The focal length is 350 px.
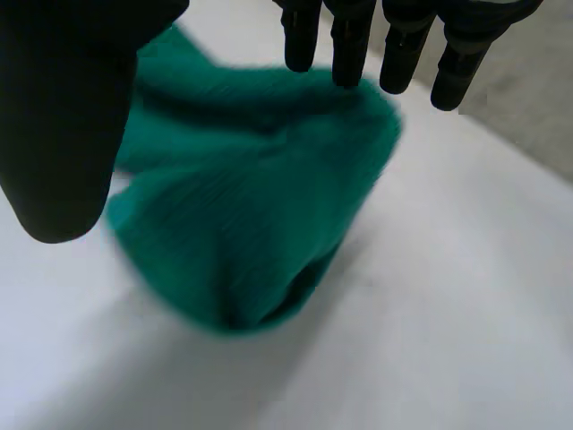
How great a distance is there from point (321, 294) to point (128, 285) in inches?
4.47

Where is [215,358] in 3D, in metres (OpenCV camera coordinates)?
(-0.034, 0.074, 0.177)

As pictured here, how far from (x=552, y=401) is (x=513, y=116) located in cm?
48.8

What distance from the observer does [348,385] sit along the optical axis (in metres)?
0.19

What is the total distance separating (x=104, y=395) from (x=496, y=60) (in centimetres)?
66.7

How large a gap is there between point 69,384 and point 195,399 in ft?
0.18

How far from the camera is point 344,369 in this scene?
0.19 m

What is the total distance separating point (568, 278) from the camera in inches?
13.56

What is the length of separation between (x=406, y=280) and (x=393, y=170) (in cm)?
14.8

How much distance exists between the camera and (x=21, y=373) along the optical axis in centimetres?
15.1

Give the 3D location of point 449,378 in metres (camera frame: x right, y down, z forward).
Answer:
(0.102, 0.102, 0.214)

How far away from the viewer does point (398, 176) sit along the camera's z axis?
1.196ft

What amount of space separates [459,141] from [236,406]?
0.47 m

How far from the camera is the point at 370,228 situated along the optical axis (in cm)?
28.6

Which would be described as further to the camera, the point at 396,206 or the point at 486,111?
the point at 486,111

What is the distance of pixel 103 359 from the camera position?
0.16 meters

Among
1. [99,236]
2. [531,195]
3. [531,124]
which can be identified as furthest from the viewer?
[531,124]

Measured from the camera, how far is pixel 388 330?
222 millimetres

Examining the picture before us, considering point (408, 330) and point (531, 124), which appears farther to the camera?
point (531, 124)

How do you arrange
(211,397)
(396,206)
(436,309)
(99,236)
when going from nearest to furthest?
(211,397)
(99,236)
(436,309)
(396,206)

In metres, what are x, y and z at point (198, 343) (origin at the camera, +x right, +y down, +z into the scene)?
(-0.043, 0.067, 0.180)

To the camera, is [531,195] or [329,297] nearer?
[329,297]

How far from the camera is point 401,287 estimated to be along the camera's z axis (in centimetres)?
25.2
